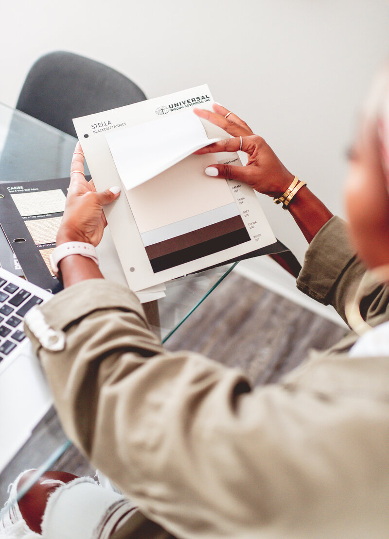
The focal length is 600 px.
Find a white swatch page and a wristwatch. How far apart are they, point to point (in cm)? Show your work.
White swatch page: at (156, 146), depth ≈ 88.8 cm
Wristwatch: at (71, 250), depth ≈ 82.0 cm
Offset in the image plane ≈ 19.3 cm
Depth offset = 88.8 − 82.0 = 6.8 cm
Straight-line distance = √(offset in the image plane² + depth offset²) = √(19.3² + 6.8²) = 20.5 cm
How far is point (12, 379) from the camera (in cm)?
75.8
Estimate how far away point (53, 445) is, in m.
0.744
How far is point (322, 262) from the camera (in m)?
0.943
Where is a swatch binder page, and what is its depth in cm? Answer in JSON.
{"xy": [169, 190], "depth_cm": 87.5}
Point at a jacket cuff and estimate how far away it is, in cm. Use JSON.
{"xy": [79, 307], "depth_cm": 72.3}
